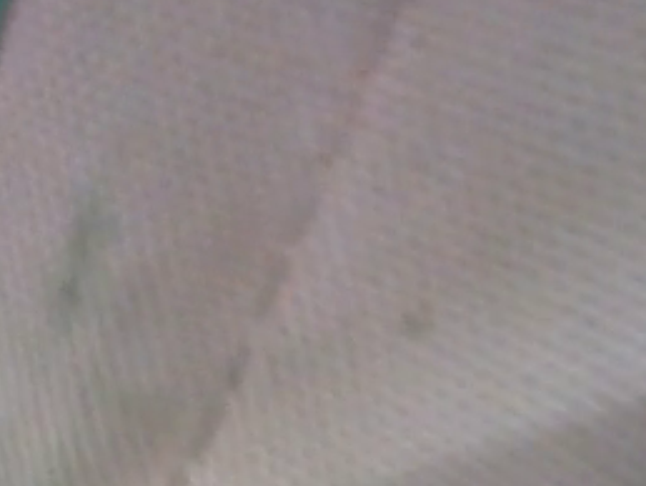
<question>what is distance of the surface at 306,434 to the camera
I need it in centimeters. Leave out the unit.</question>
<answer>6.6</answer>
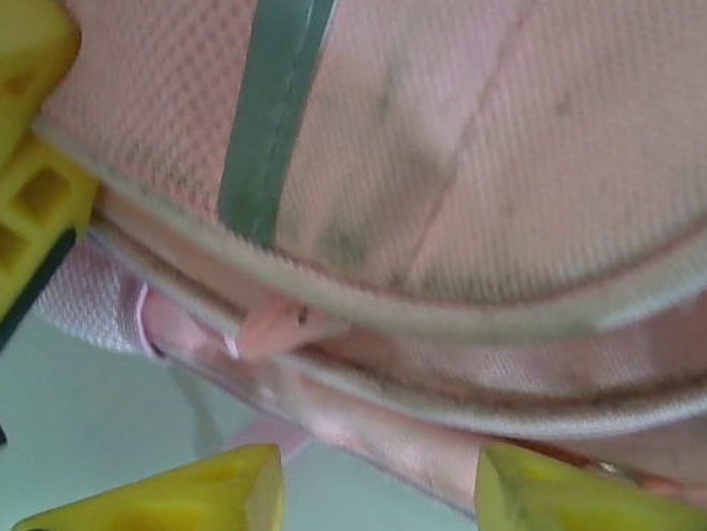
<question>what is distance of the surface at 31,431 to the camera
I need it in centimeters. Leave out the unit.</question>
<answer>35.6</answer>
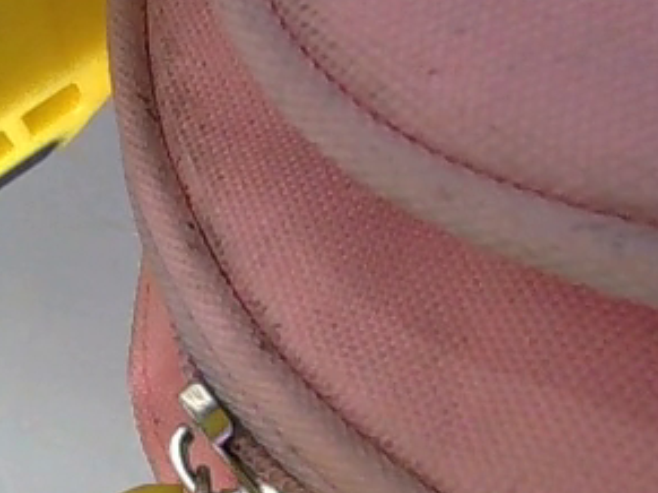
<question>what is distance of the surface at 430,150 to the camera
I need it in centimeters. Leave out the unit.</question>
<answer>6.9</answer>
